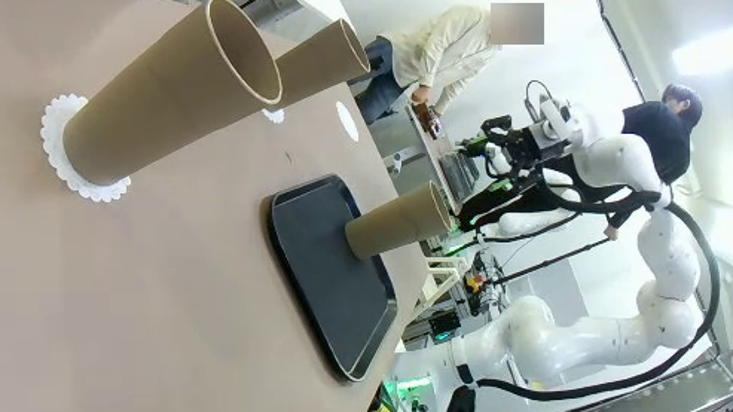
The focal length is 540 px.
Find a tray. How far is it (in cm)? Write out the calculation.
Location: (345, 293)
Edges: (297, 188), (374, 356)
Span in the image = √((374 - 297)² + (356 - 188)²) = 185 px
Real span ≈ 26.1 cm
Depth = focal length × real span / span in the image = 540 × 26.1 / 185 = 76.2 cm
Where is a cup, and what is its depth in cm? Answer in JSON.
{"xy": [207, 75], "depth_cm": 31.1}
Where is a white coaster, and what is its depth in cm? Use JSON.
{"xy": [61, 107], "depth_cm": 37.7}
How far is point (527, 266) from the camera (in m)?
3.303
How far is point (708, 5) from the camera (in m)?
2.351
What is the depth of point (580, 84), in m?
3.140
